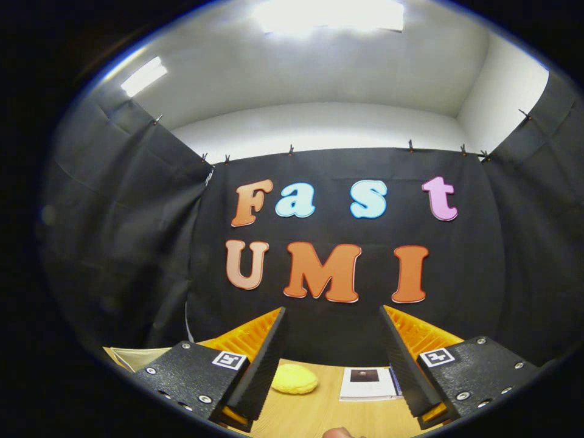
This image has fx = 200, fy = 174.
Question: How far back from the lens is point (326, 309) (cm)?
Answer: 84.8 cm, roughly.

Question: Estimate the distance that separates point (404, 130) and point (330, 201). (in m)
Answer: 1.958 m or so.

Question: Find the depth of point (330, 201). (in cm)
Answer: Approximately 107.1 cm.

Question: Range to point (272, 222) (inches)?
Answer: It's 45.8 in away.

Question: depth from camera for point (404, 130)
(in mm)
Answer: Approximately 2040 mm.

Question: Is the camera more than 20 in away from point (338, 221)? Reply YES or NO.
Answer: YES.

